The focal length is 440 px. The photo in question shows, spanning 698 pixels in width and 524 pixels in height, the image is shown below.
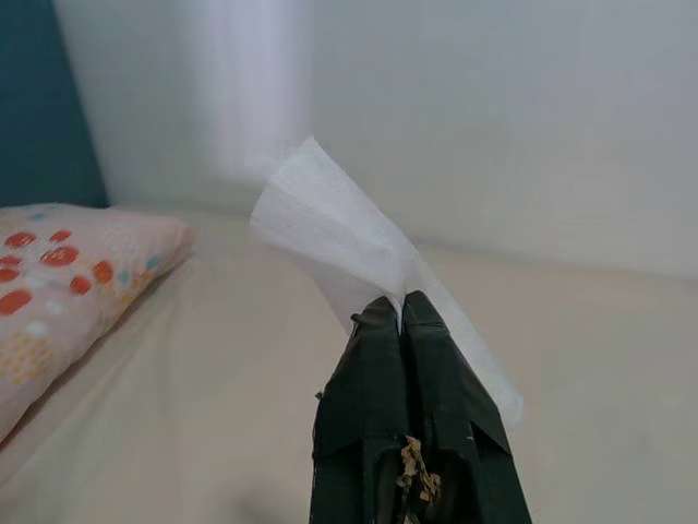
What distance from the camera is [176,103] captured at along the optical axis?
910mm

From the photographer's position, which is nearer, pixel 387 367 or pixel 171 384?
pixel 387 367

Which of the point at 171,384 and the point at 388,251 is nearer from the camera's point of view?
the point at 388,251

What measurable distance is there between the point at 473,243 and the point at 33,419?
742 millimetres

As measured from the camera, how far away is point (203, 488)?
1.453ft

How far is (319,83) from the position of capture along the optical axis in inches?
32.53

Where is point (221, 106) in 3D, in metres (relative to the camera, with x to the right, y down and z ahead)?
(-0.256, -0.300, 0.892)

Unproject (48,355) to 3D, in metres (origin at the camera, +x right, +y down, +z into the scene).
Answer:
(-0.349, 0.116, 0.512)

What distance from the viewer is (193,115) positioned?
35.96 inches

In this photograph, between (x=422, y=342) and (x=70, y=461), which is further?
(x=70, y=461)

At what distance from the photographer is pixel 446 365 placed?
0.243ft

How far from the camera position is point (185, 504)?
16.89 inches

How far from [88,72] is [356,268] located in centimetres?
105.2

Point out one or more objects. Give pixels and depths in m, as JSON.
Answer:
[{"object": "thin white tissue", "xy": [339, 240], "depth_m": 0.111}]

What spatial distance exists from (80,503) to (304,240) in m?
0.48

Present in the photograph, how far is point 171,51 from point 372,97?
0.41m

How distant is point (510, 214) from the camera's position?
0.83m

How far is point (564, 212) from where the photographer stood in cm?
80.4
